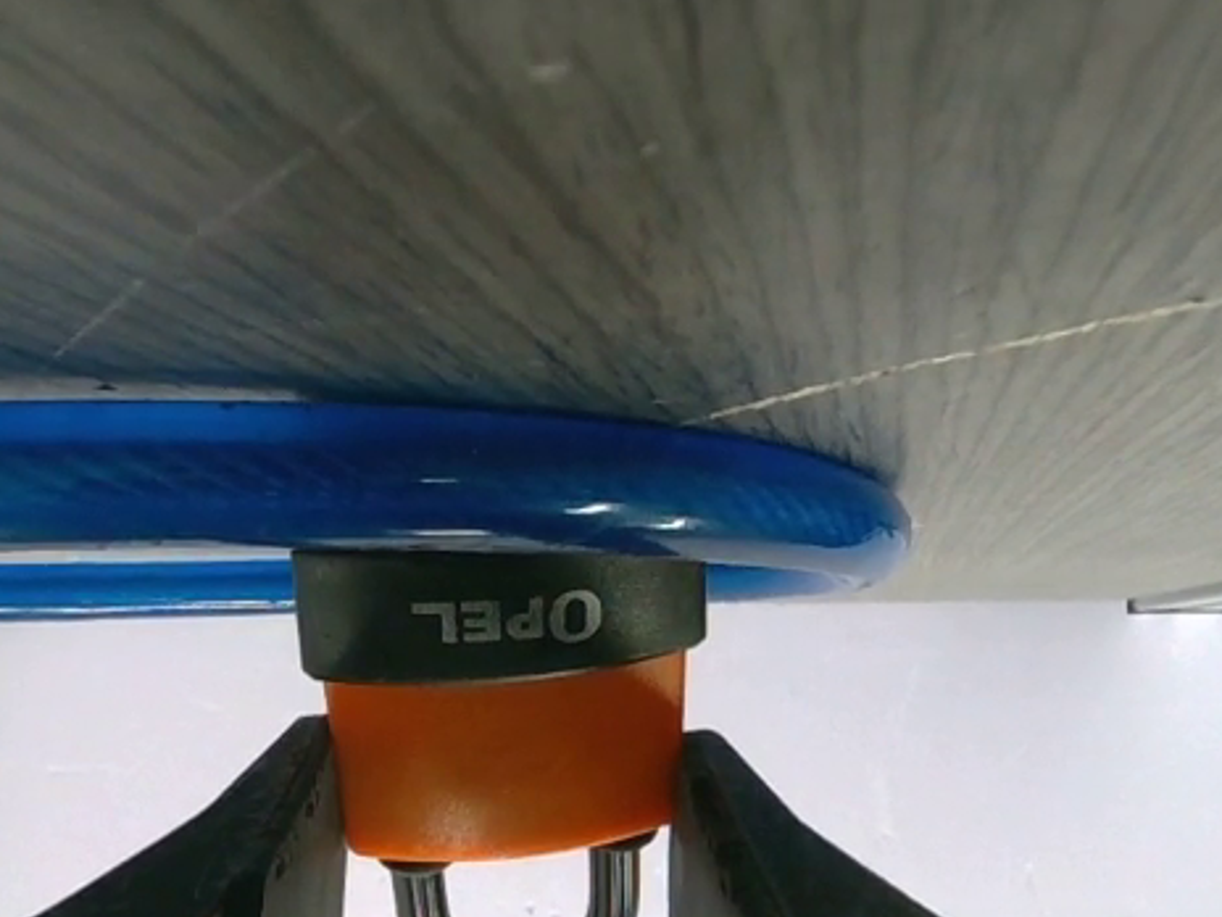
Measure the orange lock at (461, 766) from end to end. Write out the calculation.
Physical size ≈ 3.8 cm
Opposite edges: (341, 778), (677, 747)
Size in pixels = √((677 − 341)² + (778 − 747)²) = 337 px
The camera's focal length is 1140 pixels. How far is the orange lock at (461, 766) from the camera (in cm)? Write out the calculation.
Distance from the camera = focal length × physical size / size in pixels = 1140 × 3.8 / 337 = 12.9 cm
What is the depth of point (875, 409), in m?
0.100
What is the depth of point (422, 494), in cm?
9.3
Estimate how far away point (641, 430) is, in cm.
10.3
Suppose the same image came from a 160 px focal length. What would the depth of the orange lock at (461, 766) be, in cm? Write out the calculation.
Distance from the camera = focal length × physical size / size in pixels = 160 × 3.8 / 337 = 1.8 cm
